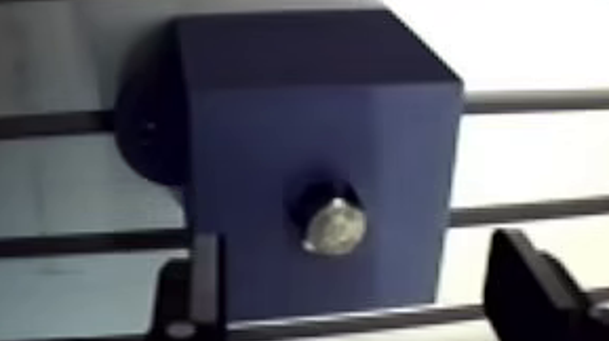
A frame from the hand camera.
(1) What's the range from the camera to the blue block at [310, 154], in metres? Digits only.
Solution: 0.217
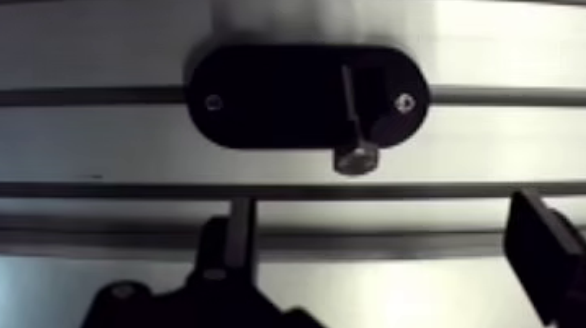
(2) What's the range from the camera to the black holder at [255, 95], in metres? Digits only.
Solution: 0.259
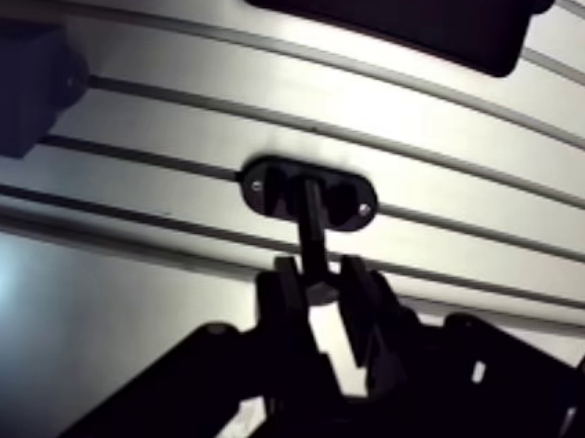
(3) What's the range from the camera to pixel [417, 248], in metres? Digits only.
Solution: 0.428
